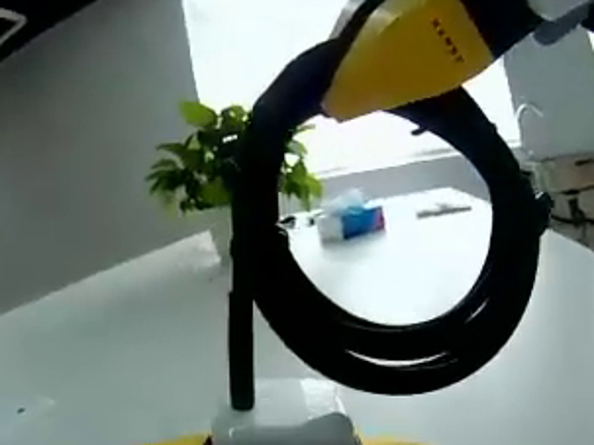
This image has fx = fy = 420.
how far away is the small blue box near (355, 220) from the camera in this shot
around 37.9 inches

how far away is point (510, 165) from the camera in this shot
around 4.7 inches

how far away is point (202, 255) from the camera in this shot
around 43.9 inches

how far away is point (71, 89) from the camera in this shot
around 95.2 inches

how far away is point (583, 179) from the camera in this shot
around 69.9 inches

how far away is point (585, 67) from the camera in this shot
around 70.5 inches

